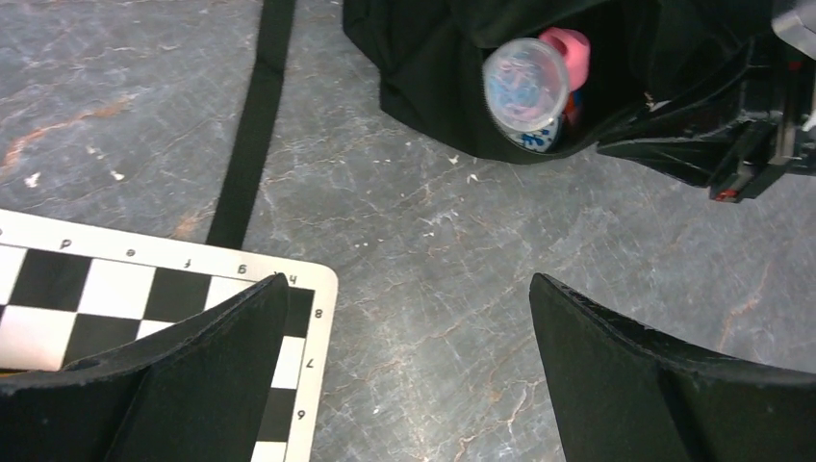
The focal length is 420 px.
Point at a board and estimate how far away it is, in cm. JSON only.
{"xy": [100, 284], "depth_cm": 27.6}
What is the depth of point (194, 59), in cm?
32.4
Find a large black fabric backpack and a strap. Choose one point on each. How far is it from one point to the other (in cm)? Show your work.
Large black fabric backpack: at (423, 31), depth ≈ 35.0 cm
Strap: at (253, 137), depth ≈ 32.8 cm
Offset across the image ≈ 16.5 cm
Depth offset = 35.0 - 32.8 = 2.2 cm
Distance = sqrt(offset across the image^2 + depth offset^2) = sqrt(16.5^2 + 2.2^2) = 16.6 cm
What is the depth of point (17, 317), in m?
0.258
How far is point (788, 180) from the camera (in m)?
0.578
